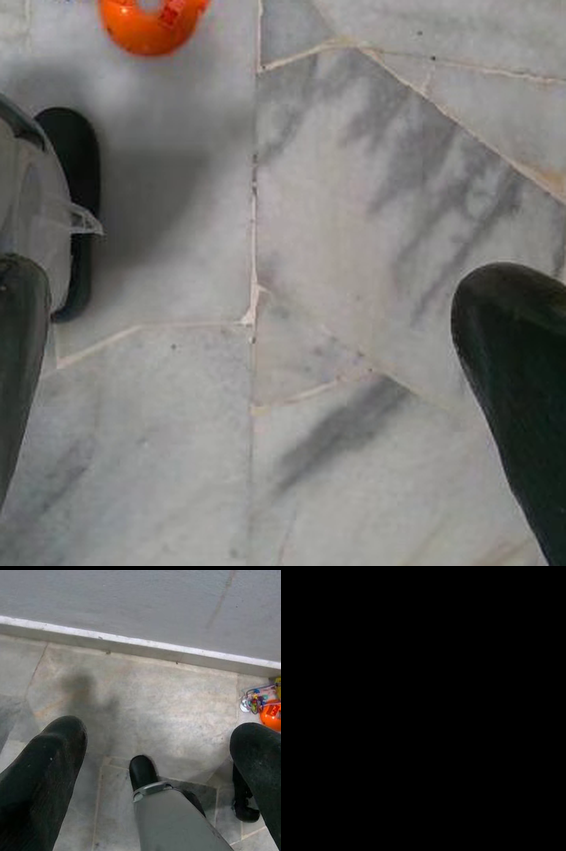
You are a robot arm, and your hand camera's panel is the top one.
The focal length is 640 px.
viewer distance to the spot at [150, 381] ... 25.3 inches
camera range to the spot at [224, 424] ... 26.3 inches
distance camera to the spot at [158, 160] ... 23.5 inches
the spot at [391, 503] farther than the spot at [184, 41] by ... 6.2 inches
